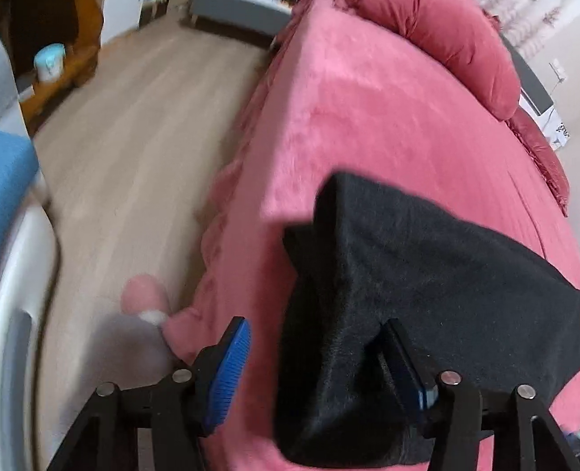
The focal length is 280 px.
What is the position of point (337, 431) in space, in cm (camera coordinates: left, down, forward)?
(-1.8, 8.1, 9.3)

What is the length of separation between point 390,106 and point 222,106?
0.70m

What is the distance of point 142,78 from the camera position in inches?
31.06

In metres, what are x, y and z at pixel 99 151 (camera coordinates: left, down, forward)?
(0.536, -0.238, 0.614)

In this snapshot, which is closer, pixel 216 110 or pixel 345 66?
pixel 345 66

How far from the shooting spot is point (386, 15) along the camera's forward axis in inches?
23.63

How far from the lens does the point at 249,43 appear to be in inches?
45.64

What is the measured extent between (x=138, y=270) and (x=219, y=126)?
517 millimetres

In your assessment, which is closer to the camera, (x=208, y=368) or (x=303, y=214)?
(x=208, y=368)

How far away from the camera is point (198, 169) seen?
0.72 metres

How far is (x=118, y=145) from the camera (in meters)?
0.65

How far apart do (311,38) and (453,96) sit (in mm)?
388

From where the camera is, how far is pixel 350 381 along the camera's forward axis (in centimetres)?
10.0

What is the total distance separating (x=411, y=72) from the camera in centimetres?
46.2

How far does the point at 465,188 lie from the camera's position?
30.8 centimetres

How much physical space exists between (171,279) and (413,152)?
0.53m

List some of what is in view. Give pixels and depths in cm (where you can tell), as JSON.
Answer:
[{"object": "wooden shelf", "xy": [87, 21]}, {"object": "black knit garment", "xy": [428, 295], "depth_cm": 16.2}, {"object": "pink pillow", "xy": [446, 23]}, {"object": "pink bed", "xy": [384, 135], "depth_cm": 28.3}]

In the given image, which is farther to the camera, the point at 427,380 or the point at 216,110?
the point at 216,110
